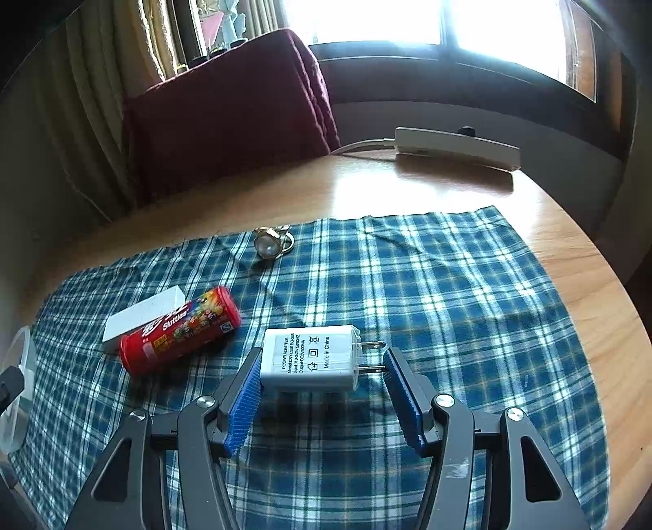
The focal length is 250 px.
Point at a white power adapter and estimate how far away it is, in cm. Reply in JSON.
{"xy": [313, 359], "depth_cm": 10.7}
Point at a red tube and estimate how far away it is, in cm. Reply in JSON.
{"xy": [209, 317], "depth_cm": 14.0}
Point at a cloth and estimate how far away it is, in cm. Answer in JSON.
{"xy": [453, 289], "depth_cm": 15.7}
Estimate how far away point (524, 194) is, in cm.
23.2
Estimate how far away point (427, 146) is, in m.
0.284
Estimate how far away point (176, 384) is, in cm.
13.6
